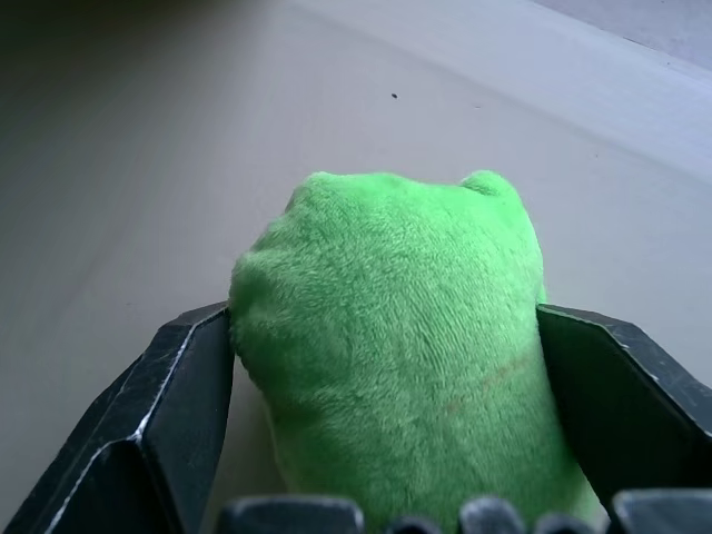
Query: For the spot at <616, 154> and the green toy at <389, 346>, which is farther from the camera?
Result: The spot at <616, 154>, it's more distant.
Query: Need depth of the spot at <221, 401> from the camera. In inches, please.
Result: About 3.4 in.
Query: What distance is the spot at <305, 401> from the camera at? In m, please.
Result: 0.076 m or so.
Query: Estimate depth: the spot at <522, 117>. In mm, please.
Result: The camera is 172 mm from the spot at <522, 117>.
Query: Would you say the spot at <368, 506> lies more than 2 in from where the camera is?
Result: Yep.
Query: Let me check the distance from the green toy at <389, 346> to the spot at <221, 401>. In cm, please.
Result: 3.6 cm or so.
